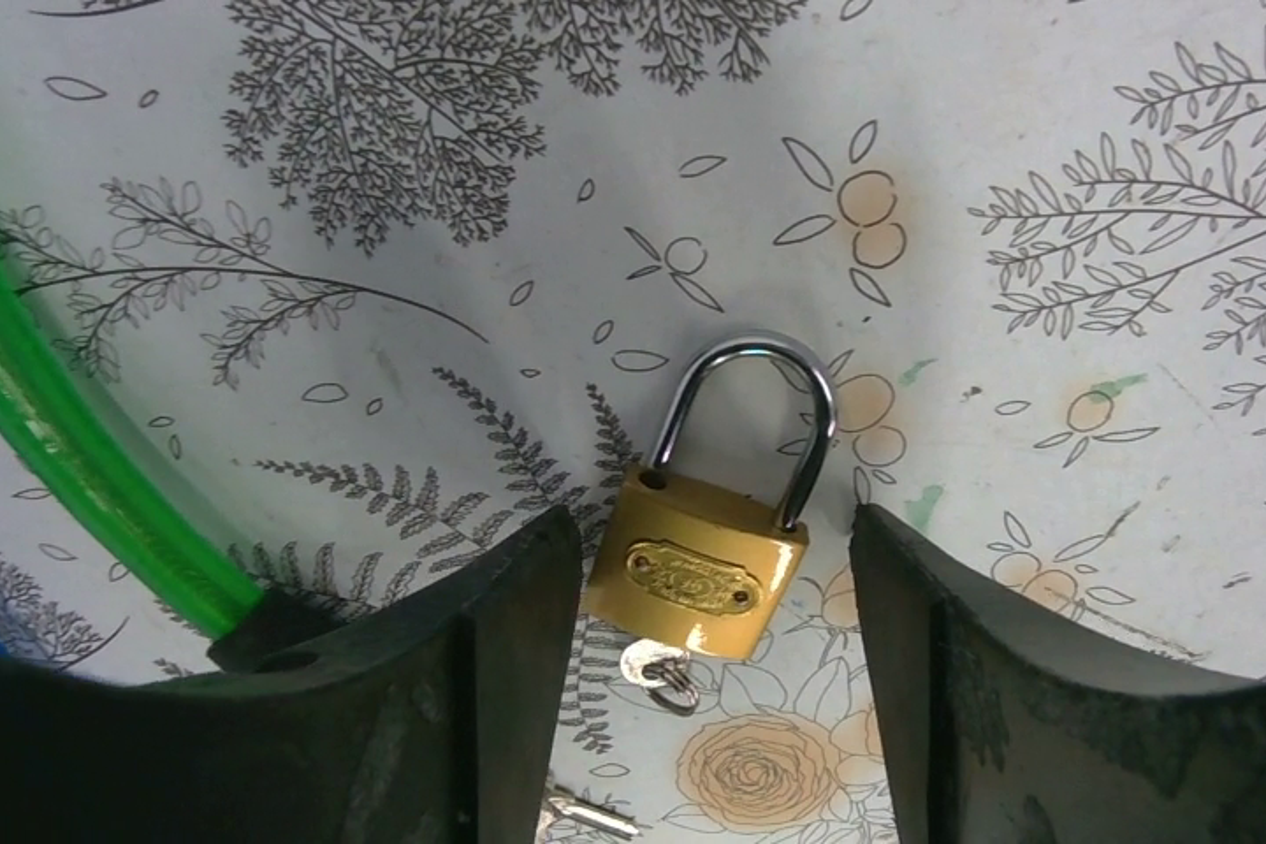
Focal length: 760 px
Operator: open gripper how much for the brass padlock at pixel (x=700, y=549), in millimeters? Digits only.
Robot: 30
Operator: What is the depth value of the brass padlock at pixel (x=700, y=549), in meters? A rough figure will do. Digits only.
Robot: 0.14
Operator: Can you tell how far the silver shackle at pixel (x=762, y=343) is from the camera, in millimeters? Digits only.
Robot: 135
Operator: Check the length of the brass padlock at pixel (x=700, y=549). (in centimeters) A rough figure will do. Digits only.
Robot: 6
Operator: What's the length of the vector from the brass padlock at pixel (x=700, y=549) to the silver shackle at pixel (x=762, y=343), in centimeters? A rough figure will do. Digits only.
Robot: 4
